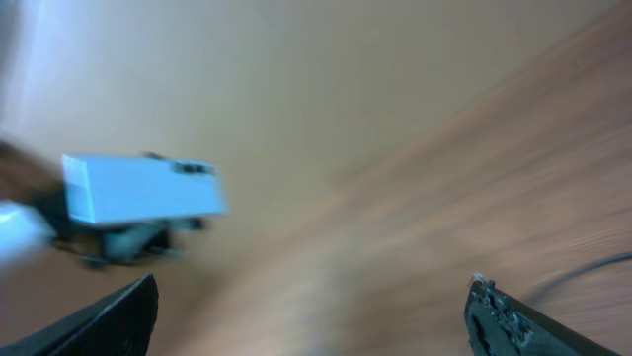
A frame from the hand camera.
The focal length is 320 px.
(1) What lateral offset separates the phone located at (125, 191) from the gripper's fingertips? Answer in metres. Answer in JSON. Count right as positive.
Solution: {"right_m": -0.183}
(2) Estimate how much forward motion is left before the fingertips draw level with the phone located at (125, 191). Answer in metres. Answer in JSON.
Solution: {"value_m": 0.203}
